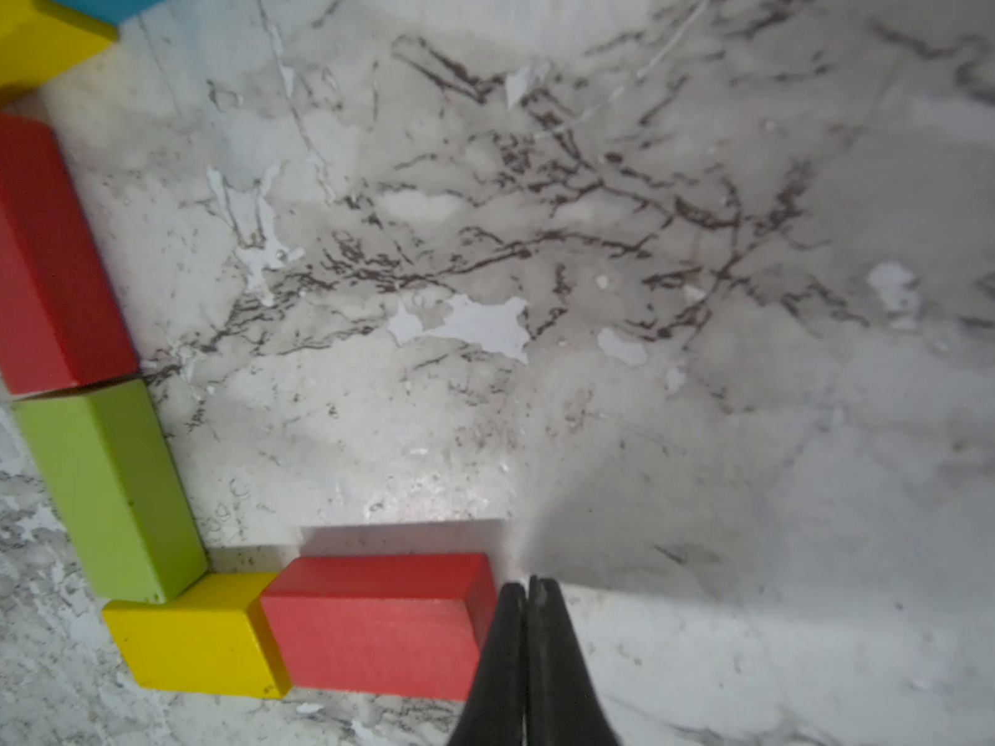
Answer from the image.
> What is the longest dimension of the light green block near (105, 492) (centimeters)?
6.0 cm.
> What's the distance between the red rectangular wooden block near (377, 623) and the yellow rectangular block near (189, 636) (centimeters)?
6.5 cm.
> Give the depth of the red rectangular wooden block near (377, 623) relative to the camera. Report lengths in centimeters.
10.4 cm.
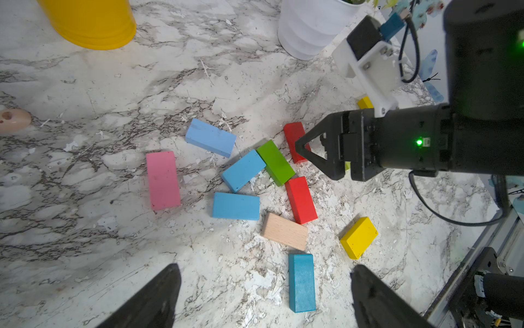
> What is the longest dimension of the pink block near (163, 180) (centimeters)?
6.1 cm.
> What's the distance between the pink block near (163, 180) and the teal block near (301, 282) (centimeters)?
20.2 cm.
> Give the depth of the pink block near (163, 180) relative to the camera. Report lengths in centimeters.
20.6 cm.
